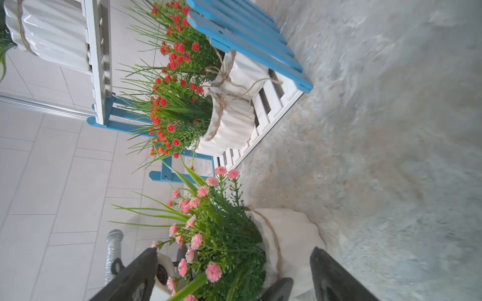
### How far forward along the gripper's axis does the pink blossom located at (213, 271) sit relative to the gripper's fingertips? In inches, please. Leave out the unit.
0.4

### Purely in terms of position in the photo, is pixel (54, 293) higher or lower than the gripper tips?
lower

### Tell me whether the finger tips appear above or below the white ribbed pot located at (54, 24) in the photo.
below

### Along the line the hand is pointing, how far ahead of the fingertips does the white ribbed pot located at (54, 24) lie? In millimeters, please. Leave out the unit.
212

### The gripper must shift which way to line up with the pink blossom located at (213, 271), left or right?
left

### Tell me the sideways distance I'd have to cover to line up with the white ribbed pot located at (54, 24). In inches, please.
9.5 to the left

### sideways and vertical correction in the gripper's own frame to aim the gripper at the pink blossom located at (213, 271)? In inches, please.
0.6 to the left, 1.2 down

